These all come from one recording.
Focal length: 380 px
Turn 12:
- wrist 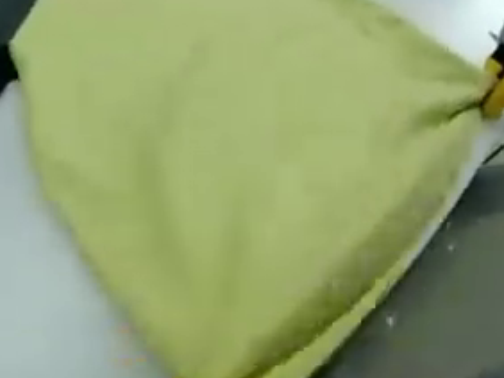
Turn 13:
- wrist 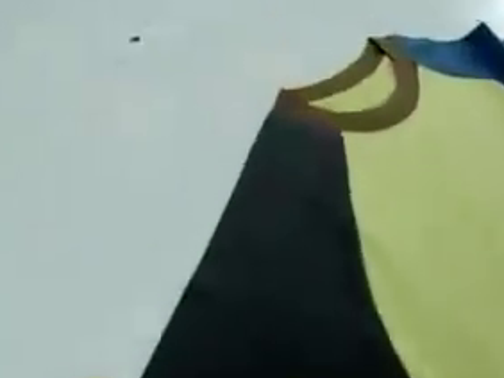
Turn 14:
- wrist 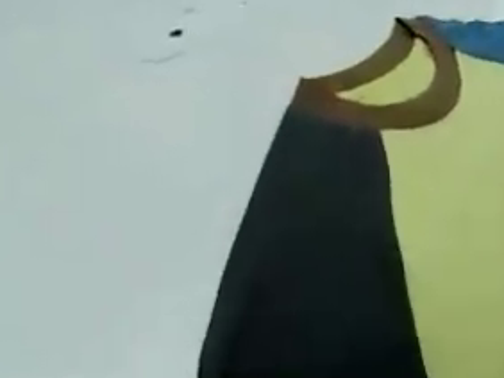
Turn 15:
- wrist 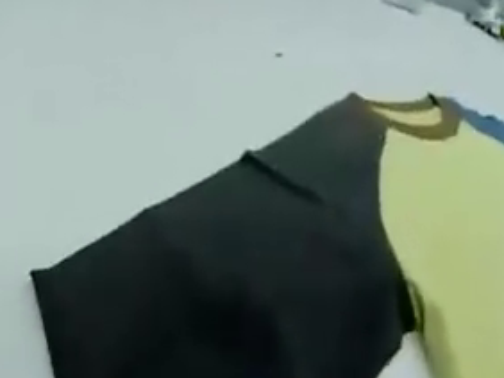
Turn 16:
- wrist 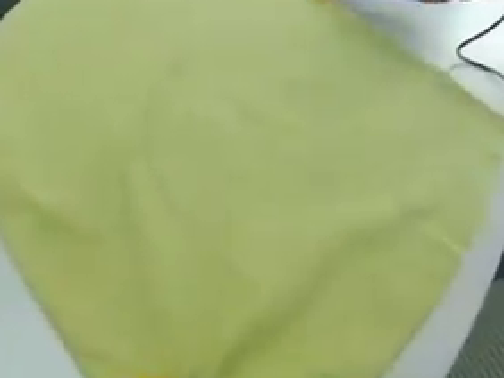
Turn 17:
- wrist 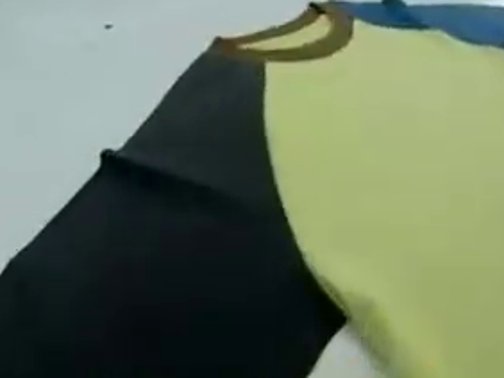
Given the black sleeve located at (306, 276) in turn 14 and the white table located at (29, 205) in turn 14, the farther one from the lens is the white table.
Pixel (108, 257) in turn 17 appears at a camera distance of 6.0 inches.
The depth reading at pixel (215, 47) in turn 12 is 10.3 inches.
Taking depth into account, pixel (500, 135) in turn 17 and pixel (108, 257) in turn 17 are 9.9 inches apart.
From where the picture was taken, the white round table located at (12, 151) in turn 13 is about 9.2 inches away.
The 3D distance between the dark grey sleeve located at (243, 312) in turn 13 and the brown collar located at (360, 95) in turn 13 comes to 6.9 inches.
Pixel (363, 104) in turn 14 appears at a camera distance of 7.9 inches.
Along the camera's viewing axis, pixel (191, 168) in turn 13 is 8.8 inches out.
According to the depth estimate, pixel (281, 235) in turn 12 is 7.3 inches from the camera.
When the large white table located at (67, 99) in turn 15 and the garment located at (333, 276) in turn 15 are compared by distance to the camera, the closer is the garment.
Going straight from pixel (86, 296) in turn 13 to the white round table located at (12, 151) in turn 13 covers 5.4 inches.
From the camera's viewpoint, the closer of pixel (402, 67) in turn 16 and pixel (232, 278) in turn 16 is pixel (232, 278) in turn 16.
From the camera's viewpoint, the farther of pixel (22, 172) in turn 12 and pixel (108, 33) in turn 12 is pixel (108, 33) in turn 12.
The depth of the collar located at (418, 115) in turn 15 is 13.4 inches.
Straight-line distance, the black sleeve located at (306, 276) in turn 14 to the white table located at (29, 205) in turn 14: 5.5 inches.
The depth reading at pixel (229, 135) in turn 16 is 7.7 inches.
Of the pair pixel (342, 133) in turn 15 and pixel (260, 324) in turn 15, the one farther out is pixel (342, 133) in turn 15.
